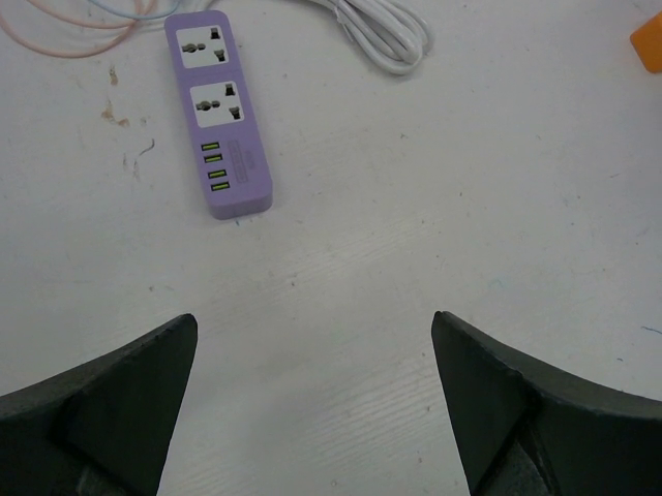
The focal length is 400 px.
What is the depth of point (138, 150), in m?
0.309
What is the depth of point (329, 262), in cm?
31.4
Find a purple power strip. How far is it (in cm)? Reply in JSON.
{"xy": [229, 150], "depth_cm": 28.9}
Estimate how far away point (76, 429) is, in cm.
7.7
